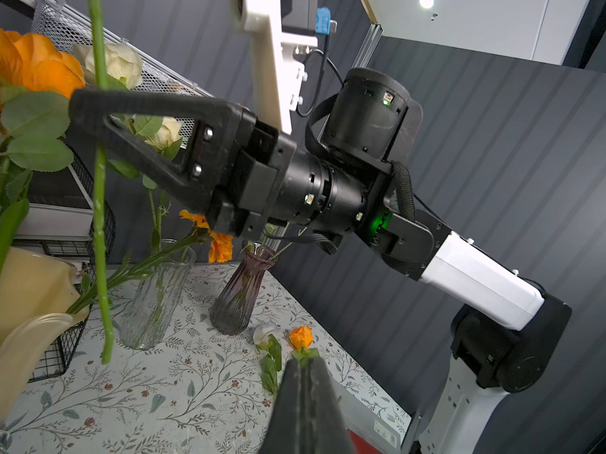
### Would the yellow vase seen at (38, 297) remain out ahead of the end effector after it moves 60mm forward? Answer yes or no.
yes

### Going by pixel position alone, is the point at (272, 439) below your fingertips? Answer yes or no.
yes

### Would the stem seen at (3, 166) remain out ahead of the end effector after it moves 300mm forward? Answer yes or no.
no

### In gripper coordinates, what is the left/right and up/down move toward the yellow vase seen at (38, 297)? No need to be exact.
0.29m left; 0.10m down

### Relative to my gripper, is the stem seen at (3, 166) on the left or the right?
left

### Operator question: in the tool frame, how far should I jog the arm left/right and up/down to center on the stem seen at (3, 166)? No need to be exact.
0.28m left; 0.03m up

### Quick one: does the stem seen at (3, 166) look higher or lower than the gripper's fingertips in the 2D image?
higher

